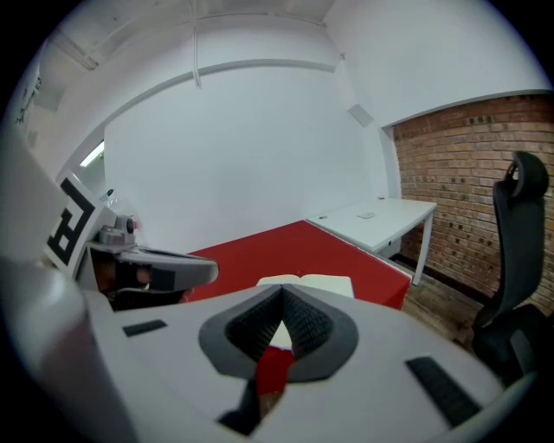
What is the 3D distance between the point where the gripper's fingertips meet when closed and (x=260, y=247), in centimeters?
60.7

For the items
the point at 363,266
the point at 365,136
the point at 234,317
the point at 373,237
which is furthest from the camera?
the point at 365,136

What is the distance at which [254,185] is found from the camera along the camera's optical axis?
2.891 ft

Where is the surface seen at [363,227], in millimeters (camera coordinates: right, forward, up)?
(439, 622, -37)

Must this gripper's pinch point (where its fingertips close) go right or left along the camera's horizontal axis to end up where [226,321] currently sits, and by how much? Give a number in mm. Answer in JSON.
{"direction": "left", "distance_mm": 19}

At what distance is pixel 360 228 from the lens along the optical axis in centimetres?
61.6

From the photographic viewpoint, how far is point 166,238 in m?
0.79

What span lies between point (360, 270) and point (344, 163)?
96.4 cm

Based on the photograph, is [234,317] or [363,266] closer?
[234,317]

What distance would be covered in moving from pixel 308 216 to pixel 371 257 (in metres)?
0.65

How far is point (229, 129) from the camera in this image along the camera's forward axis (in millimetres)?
770

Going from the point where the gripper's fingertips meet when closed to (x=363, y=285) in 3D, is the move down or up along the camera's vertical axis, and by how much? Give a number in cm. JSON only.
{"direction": "down", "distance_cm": 12.6}

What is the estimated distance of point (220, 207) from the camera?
2.798 feet

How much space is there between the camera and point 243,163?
2.747ft

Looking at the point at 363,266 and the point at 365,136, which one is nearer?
the point at 363,266

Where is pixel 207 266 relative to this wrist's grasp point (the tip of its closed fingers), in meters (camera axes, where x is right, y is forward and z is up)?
(-0.071, 0.018, 0.004)

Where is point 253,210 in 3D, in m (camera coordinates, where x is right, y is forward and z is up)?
(-0.195, 0.911, 0.066)

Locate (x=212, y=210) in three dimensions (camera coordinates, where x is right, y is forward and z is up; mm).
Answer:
(-472, 843, 65)

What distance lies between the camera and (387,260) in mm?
348

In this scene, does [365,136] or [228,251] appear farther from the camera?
[365,136]

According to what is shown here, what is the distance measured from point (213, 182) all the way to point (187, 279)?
2.806 ft

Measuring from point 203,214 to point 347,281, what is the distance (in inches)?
35.83

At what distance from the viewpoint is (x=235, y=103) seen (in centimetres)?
73.7

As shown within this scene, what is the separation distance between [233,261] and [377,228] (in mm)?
737

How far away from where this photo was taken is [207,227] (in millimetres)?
854

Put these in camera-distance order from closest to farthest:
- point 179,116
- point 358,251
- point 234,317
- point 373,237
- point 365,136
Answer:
point 234,317, point 358,251, point 373,237, point 179,116, point 365,136

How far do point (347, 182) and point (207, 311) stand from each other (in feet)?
4.02
